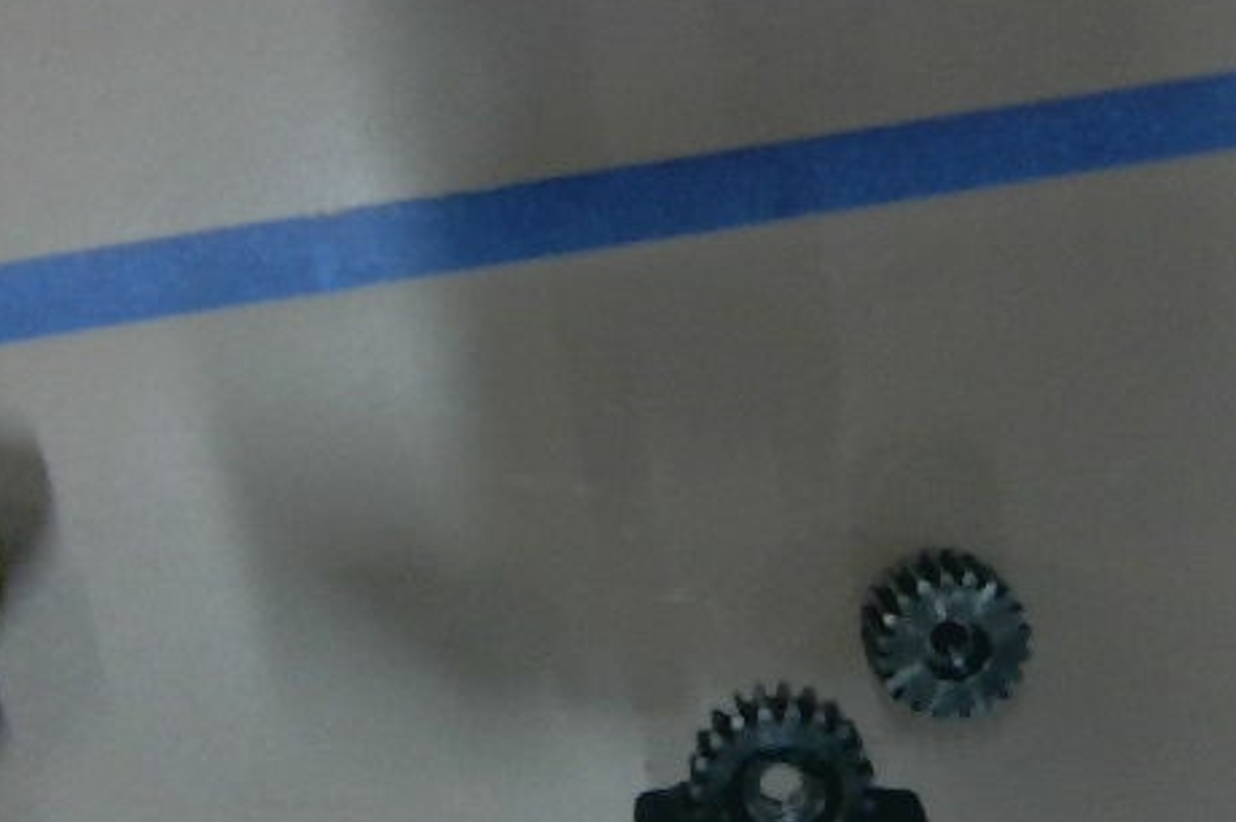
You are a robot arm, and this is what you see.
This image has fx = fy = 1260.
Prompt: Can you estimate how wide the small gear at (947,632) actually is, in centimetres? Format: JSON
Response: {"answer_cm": 2.2}

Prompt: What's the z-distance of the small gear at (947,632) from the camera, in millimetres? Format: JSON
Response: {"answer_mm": 183}

